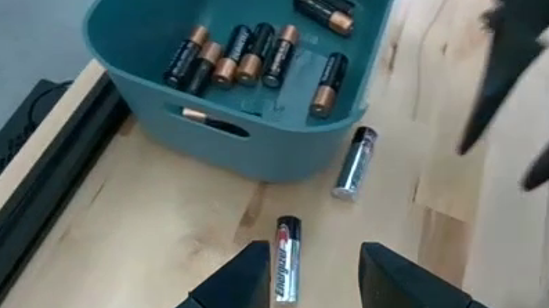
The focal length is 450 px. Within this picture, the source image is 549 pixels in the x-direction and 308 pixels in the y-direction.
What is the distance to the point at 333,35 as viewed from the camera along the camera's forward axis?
0.335 metres

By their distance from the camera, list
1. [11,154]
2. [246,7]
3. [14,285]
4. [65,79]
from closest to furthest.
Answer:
[14,285] < [246,7] < [11,154] < [65,79]

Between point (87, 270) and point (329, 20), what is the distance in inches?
9.12

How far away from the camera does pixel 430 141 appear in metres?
0.301

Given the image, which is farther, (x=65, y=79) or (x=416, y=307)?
(x=65, y=79)

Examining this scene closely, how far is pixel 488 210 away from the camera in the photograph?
0.905 ft

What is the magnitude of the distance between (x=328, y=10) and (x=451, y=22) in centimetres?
10.8

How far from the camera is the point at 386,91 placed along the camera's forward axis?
321 millimetres

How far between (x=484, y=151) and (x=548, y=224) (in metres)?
0.060

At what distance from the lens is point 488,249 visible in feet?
0.859

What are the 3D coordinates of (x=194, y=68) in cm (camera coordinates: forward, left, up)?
(29.9, 5.3, 5.6)

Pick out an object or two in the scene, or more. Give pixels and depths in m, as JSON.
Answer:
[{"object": "loose batteries", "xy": [286, 261], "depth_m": 0.236}]

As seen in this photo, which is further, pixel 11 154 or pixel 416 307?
pixel 11 154

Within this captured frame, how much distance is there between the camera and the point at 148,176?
26.9 cm

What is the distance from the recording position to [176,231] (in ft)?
0.826

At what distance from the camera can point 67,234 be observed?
24.5 centimetres

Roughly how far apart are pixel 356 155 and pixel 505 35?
10.3 cm

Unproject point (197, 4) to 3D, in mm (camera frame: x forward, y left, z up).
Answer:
(325, 55, 105)
